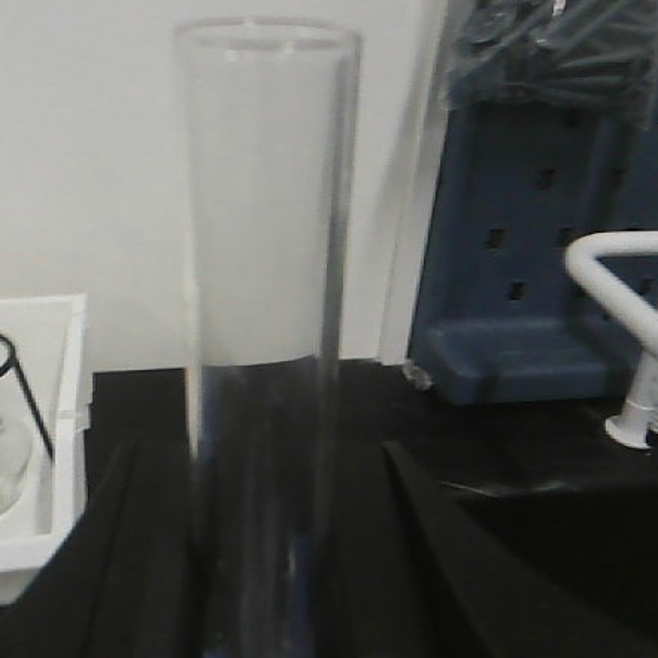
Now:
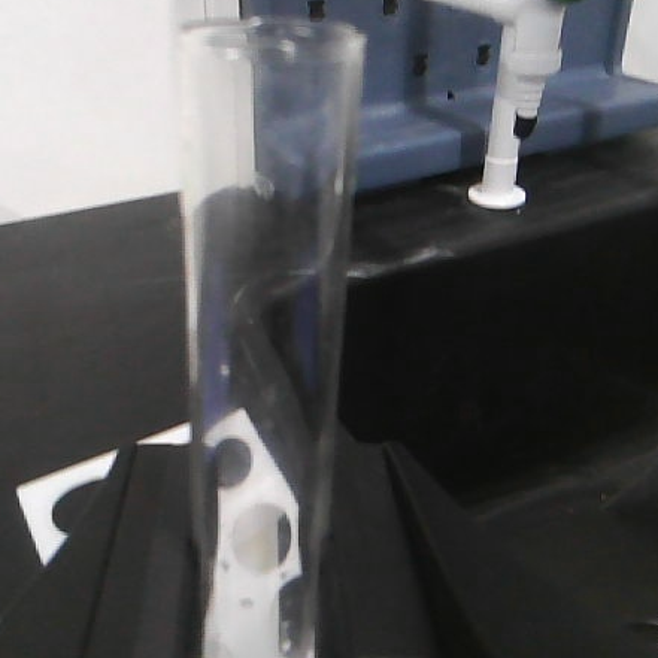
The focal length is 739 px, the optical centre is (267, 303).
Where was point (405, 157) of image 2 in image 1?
[551, 380]
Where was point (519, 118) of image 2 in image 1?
[653, 430]
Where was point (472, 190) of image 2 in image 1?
[609, 421]
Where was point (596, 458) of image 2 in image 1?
out of view
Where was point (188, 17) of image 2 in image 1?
[383, 227]
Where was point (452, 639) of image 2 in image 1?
on the gripper
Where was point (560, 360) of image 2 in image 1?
out of view
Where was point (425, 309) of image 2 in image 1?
[545, 530]
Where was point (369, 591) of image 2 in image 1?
on the gripper
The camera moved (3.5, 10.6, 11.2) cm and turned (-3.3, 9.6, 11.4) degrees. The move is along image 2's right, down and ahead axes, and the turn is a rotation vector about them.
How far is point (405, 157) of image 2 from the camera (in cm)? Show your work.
Match in image 1: (551, 380)
Lens distortion: small
With the camera's turn undone = (551, 380) rotated by (3.3, -9.6, -11.4) degrees = (421, 292)
Shift in y = 292 - 157 = 135 px
Pixels from centre = 292 - 303 = -11 px
Depth = (focal length * move down - pixels from centre * move ahead) / shift = (739 * 10.6 - (-11) * 11.2) / 135 = (7833.4 - (-123.2)) / 135 = 7956.6 / 135 = 58.9 cm
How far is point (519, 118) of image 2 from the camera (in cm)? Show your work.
Match in image 1: (653, 430)
Lens distortion: small
With the camera's turn undone = (653, 430) rotated by (3.3, -9.6, -11.4) degrees = (518, 318)
Shift in y = 318 - 118 = 200 px
Pixels from centre = 318 - 303 = 15 px
Depth = (focal length * move down - pixels from centre * move ahead) / shift = (739 * 10.6 - 15 * 11.2) / 200 = (7833.4 - 168) / 200 = 7665.4 / 200 = 38.3 cm
